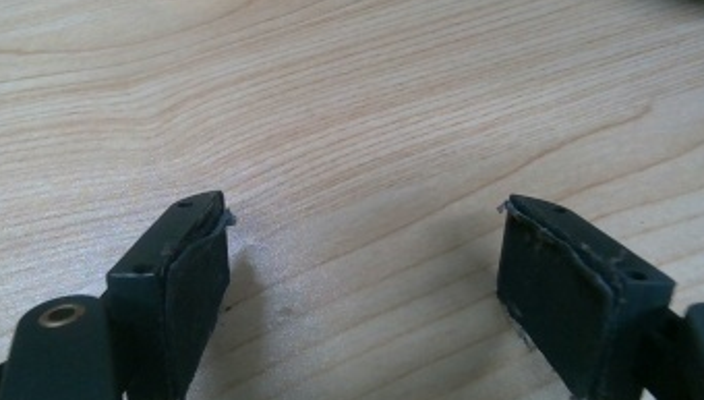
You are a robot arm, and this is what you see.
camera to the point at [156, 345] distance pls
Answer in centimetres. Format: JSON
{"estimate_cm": 6.3}
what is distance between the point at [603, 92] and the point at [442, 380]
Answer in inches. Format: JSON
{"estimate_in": 4.0}
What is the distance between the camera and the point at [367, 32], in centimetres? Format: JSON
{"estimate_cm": 15.0}
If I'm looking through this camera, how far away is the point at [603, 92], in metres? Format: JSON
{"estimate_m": 0.143}
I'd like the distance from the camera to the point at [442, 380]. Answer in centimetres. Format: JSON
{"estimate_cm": 9.8}
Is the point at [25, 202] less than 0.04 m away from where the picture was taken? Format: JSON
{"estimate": false}
